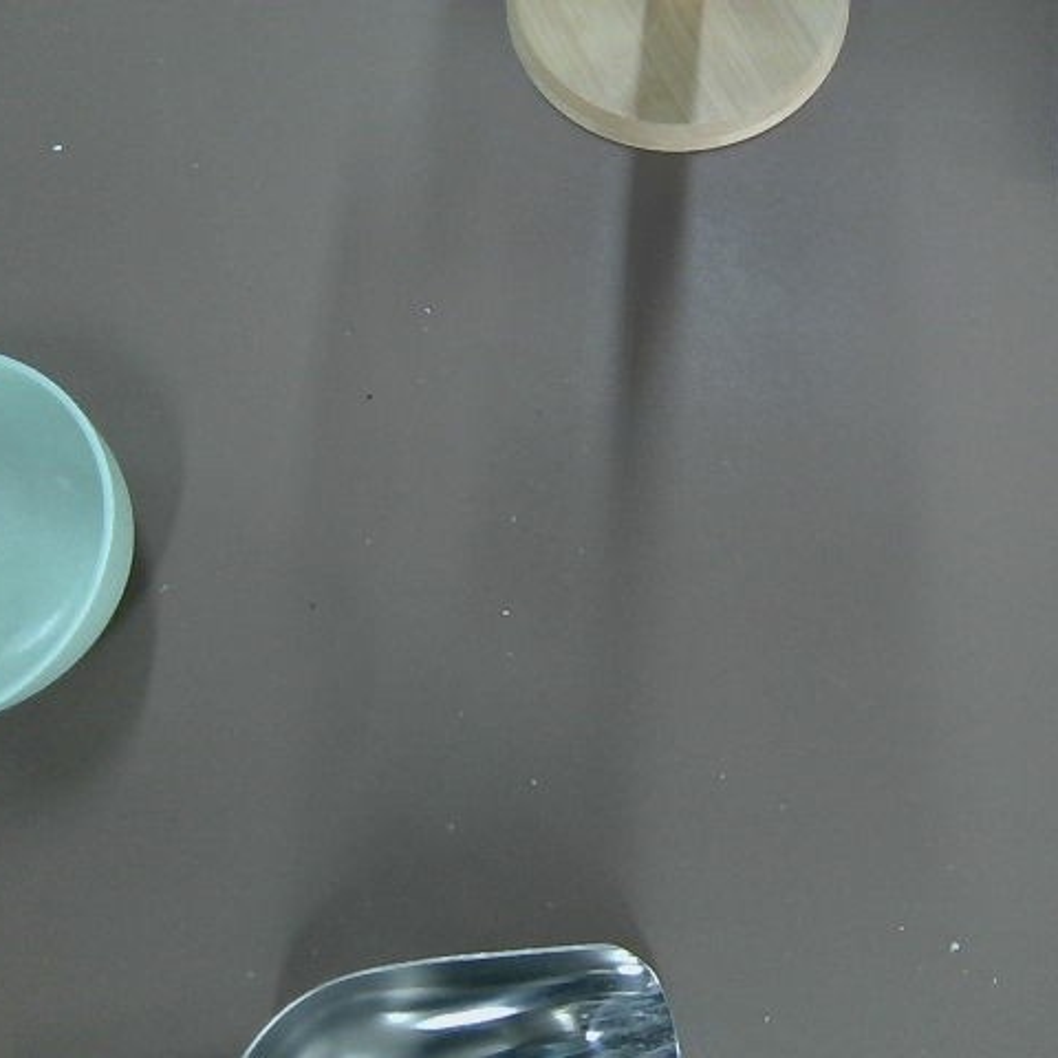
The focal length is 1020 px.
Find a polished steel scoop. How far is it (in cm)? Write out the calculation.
Position in the image: (578, 1001)
Endpoints: (294, 1001), (666, 1001)
Span in the image = 666 - 294 = 372 px
True span ≈ 12.4 cm
Distance = focal length × true span / span in the image = 1020 × 12.4 / 372 = 34.0 cm
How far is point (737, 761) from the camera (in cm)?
38.2
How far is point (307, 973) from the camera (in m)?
0.37
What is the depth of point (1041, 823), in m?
0.38
